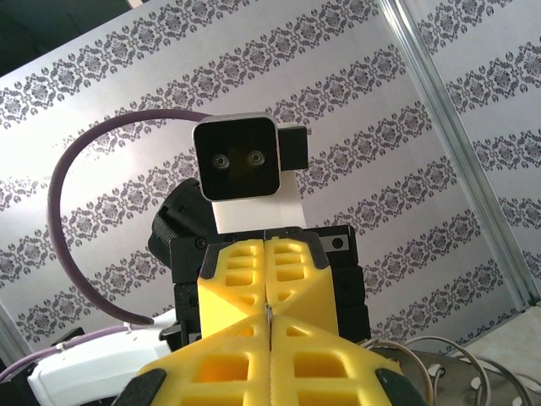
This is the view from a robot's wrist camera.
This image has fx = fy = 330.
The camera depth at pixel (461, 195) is 755 millimeters.
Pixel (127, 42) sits 667 millimeters from the camera.
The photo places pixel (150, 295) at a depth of 707 millimeters.
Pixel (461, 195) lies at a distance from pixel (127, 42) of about 795 millimeters.
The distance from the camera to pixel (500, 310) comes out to 782 millimeters.
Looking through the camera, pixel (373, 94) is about 720 millimeters away.
